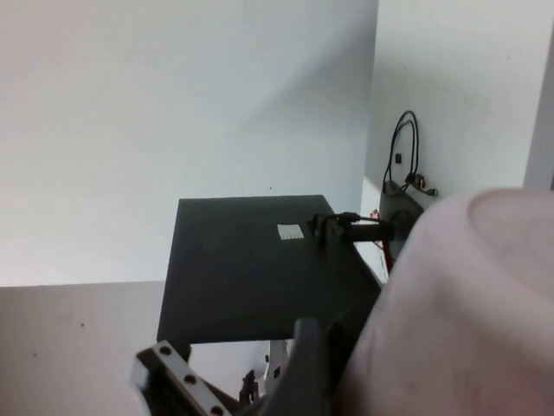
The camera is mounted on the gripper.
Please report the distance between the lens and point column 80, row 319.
2.197 metres

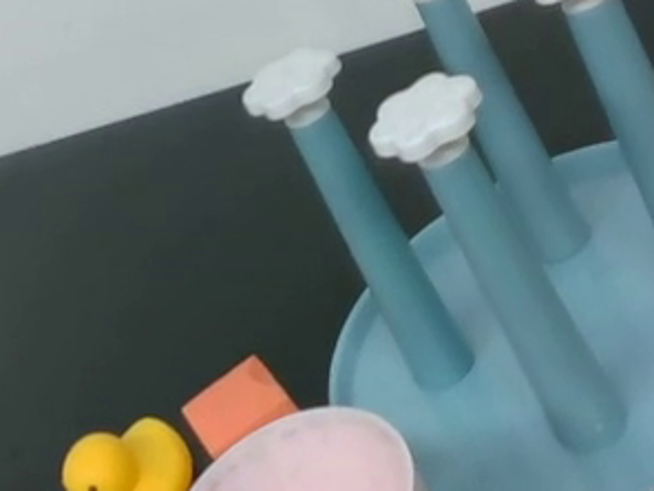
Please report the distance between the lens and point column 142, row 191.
0.718 metres

